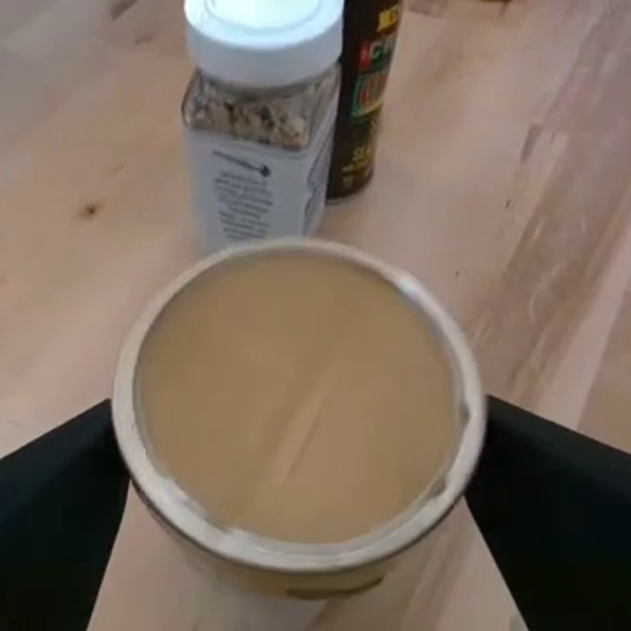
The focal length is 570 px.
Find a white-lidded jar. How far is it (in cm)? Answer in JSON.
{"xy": [262, 42], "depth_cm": 14.7}
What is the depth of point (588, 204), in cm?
25.6
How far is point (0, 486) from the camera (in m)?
0.067
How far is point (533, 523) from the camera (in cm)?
7.4
